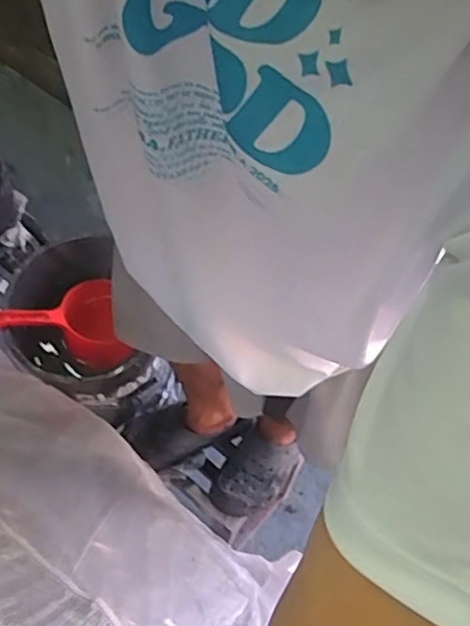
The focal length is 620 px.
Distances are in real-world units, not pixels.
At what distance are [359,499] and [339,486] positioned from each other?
1.5 cm

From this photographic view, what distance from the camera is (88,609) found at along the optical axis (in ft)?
1.567

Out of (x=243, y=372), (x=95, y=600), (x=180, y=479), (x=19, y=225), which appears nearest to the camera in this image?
(x=95, y=600)

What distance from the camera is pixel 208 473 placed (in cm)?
121.4

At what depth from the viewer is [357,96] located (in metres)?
0.235

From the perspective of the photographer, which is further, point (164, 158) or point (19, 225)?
point (19, 225)

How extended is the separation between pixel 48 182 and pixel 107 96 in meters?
2.263

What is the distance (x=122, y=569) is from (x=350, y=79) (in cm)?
50.6

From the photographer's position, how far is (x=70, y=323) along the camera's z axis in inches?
44.97

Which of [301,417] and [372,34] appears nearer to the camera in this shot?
[372,34]

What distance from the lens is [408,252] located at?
273mm

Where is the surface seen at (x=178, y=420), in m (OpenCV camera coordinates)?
(-0.113, 0.216, 1.216)

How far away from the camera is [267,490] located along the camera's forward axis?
1191 mm

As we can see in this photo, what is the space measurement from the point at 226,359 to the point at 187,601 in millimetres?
283

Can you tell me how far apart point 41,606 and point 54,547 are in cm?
10.3

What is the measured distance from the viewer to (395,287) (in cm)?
30.0

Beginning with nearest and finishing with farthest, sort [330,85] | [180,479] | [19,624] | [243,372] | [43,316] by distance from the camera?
[330,85] → [19,624] → [243,372] → [43,316] → [180,479]

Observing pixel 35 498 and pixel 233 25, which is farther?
pixel 35 498

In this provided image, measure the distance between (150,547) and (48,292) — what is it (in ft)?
2.000

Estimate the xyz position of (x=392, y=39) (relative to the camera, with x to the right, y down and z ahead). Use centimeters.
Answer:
(5.2, -8.9, 21.5)

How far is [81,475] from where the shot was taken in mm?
715

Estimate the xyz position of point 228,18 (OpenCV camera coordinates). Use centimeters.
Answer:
(-0.3, -11.1, 24.3)

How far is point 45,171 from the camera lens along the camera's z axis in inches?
97.34
